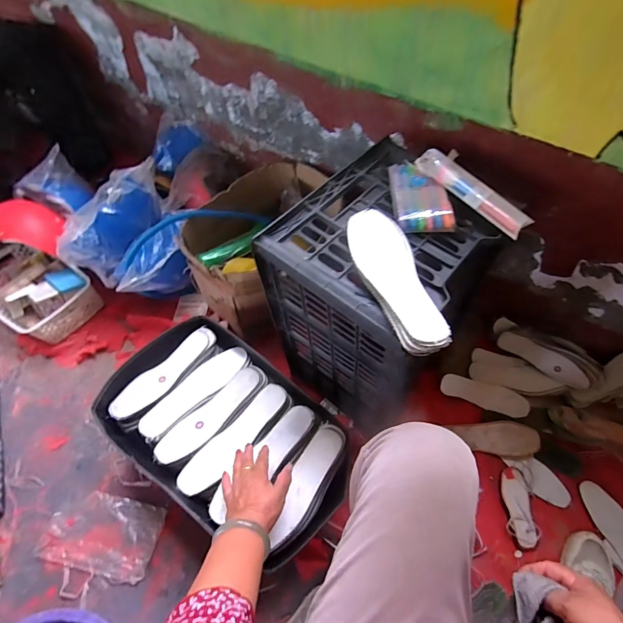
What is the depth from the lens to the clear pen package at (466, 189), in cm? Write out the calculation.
Edges: (421, 155), (523, 229)
Actual span parallel to the image plane ≈ 19.2 cm
Span in pixels = √((523 − 421)² + (229 − 155)²) = 126 px
Focal length ≈ 370 px
Distance from the camera = focal length × actual span ÷ span in pixels = 370 × 19.2 ÷ 126 = 56.4 cm
